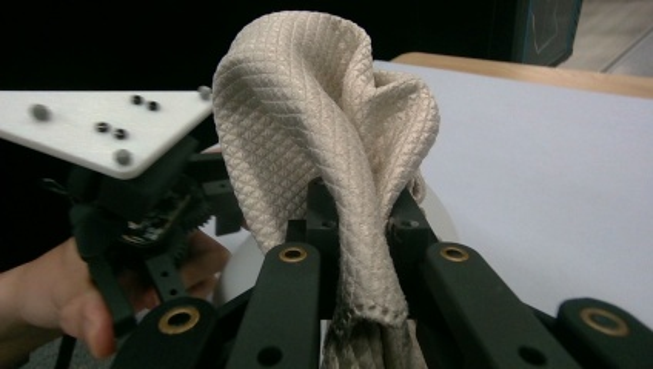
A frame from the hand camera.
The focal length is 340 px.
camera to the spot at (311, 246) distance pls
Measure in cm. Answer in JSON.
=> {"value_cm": 7.5}
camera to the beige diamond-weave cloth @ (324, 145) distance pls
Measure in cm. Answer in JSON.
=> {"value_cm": 8.6}
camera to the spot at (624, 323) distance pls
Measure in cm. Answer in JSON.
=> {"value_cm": 5.4}
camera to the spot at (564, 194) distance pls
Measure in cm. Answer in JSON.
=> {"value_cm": 27.0}
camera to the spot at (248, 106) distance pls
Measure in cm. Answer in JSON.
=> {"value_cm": 9.9}
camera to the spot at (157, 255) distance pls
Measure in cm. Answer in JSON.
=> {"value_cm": 17.1}
